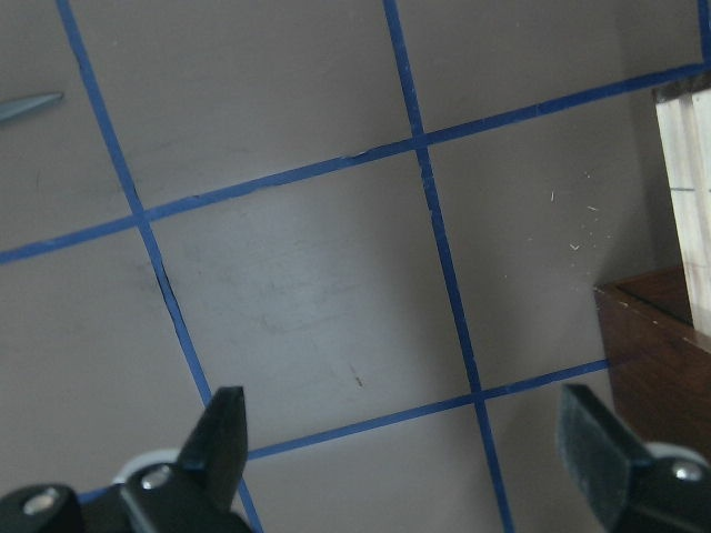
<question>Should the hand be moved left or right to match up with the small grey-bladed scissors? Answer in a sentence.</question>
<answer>From the hand's current position, the small grey-bladed scissors is to the left.</answer>
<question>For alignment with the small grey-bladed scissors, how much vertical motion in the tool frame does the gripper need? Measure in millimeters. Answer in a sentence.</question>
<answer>Seen from the wrist camera, the small grey-bladed scissors sits off the gripper axis vertically, at 107 millimetres up.</answer>
